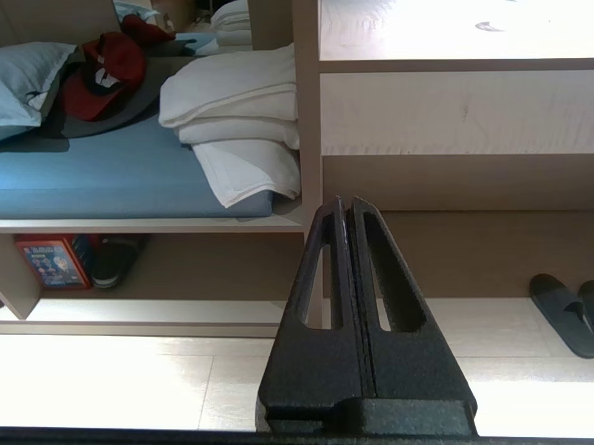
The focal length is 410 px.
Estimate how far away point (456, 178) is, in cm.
136.9
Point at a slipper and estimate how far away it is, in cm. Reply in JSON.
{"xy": [560, 306], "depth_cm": 111.3}
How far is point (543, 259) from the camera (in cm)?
129.0
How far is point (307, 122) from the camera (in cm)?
66.8
